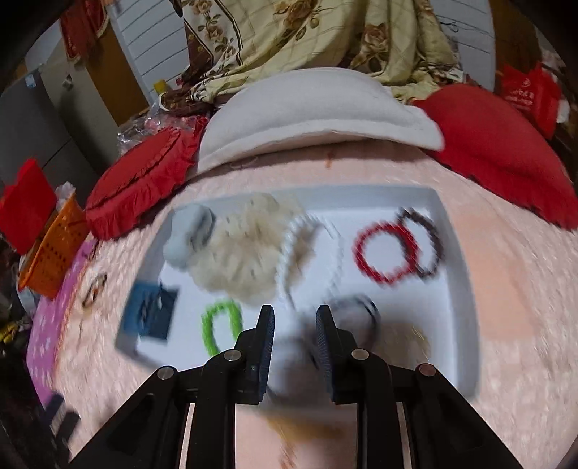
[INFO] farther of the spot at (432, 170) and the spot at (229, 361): The spot at (432, 170).
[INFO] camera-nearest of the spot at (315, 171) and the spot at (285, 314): The spot at (285, 314).
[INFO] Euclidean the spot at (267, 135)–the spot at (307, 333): 0.262 m.
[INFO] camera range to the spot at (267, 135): 0.282 m.
